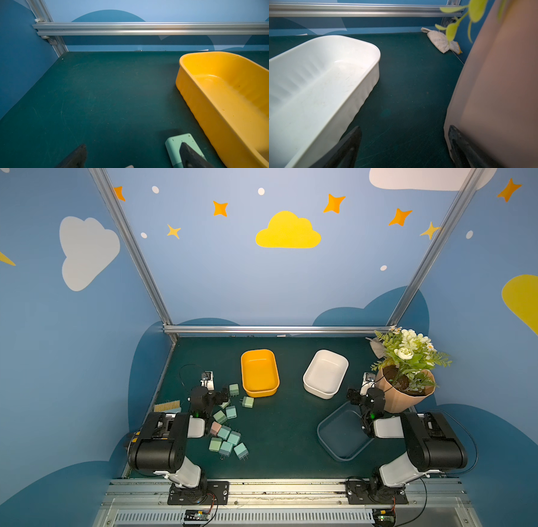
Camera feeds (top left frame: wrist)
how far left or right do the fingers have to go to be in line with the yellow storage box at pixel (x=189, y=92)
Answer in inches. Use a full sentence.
The TCP must translate sideways to align with the yellow storage box at pixel (x=189, y=92), by 4.7 inches to the right.
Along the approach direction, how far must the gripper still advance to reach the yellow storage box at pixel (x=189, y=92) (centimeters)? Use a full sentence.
The remaining forward travel before the fingers are even with the yellow storage box at pixel (x=189, y=92) is 11.0 centimeters.
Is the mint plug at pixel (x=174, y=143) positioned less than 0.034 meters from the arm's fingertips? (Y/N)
N
